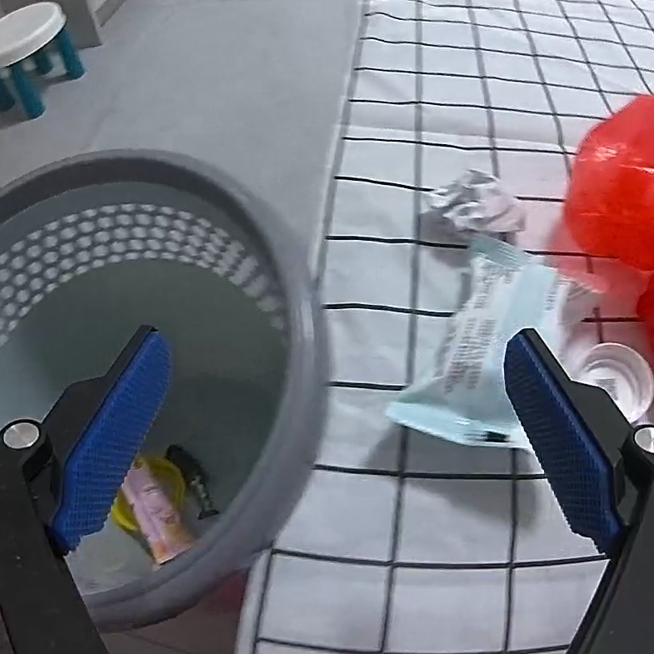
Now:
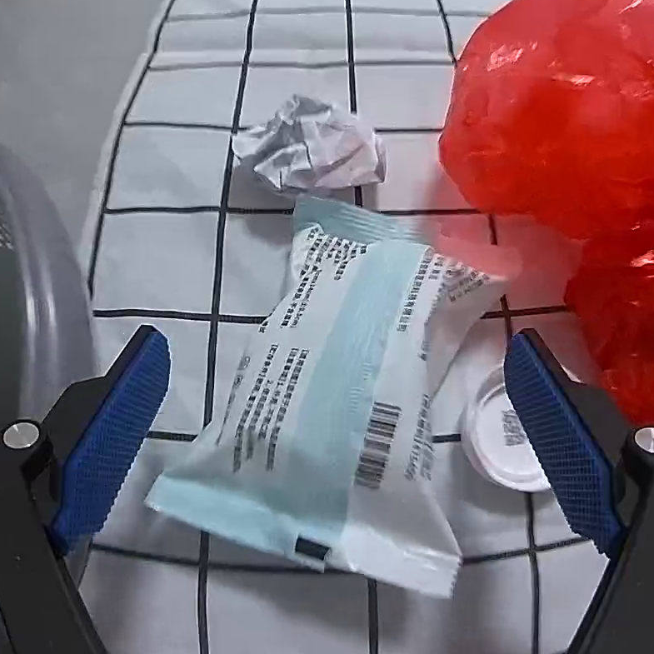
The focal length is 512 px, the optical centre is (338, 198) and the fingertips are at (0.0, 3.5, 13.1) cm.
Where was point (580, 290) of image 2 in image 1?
[646, 302]
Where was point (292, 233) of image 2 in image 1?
[468, 259]
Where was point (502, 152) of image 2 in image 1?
[602, 214]
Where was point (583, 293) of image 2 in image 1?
[647, 304]
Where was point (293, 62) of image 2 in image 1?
[451, 143]
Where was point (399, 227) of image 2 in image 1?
[534, 260]
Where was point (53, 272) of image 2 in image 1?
[306, 283]
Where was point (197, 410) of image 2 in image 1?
[401, 369]
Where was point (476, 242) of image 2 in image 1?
[579, 271]
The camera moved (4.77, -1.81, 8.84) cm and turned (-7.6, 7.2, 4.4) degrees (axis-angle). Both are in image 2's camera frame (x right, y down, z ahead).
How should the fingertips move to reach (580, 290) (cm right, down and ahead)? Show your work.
Same point in image 1: (646, 302)
Lens distortion: too large to triangulate
Estimated depth ~ 14.1 cm
Right of the camera ~ 7.3 cm
Down from the camera ~ 2.8 cm
Offset = (right, down, depth) - fingertips = (7.3, 2.8, 14.1) - (0.0, 3.5, 13.1) = (7.3, -0.7, 1.0) cm
Between the fingers? no
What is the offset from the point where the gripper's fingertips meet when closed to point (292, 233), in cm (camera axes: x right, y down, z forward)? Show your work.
Same point in image 1: (468, 259)
Lens distortion: small
Corrected for the turn = (468, 259) rotated by (7.6, -7.2, -4.4) degrees = (402, 183)
Disparity in x = 402 - 292 = 110 px
Pixels from centre = 402 - 338 = 64 px
Depth = (focal length * move right - pixels from centre * move ahead) / disparity = (512 * 4.77 - 64 * 8.84) / 110 = (2442.24 - 565.76) / 110 = 1876.48 / 110 = 17.1 cm
Right of the camera = (x - centre x) * depth / focal length = (292 - 338) * 17.1 / 512 = -1.5 cm
Down from the camera = (y - centre y) * depth / focal length = (233 - 198) * 17.1 / 512 = 1.2 cm
Offset = (right, down, depth) - fingertips = (-1.5, 1.2, 17.1) - (0.0, 3.5, 13.1) = (-1.5, -2.3, 4.0) cm
Between the fingers? no
